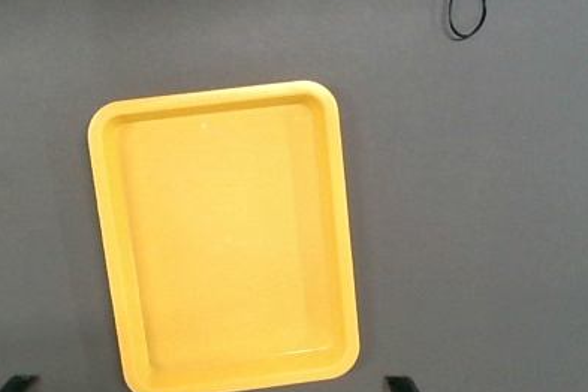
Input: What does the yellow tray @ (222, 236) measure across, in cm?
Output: 26.6
